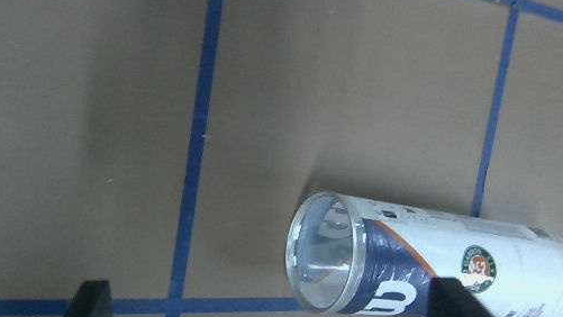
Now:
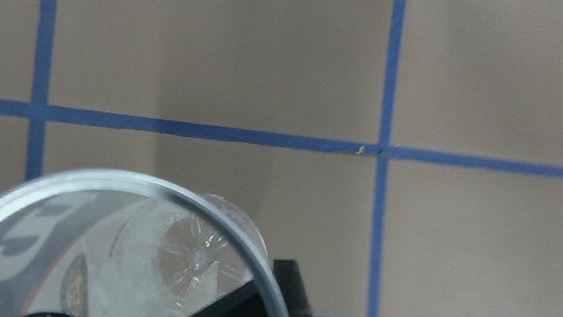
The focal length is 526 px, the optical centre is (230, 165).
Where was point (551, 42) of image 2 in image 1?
out of view
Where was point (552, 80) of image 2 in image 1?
out of view
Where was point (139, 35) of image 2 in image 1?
out of view
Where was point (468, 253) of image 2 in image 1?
out of view
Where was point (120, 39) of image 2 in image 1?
out of view
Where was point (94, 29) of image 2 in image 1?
out of view
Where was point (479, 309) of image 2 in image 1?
out of view
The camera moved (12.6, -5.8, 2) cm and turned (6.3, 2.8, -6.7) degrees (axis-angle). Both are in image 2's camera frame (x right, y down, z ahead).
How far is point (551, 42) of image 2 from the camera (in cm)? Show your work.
In image 1: out of view, so can't triangulate
Depth ~ 48.6 cm
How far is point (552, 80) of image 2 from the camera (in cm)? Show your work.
In image 1: out of view, so can't triangulate
Depth ~ 49.1 cm
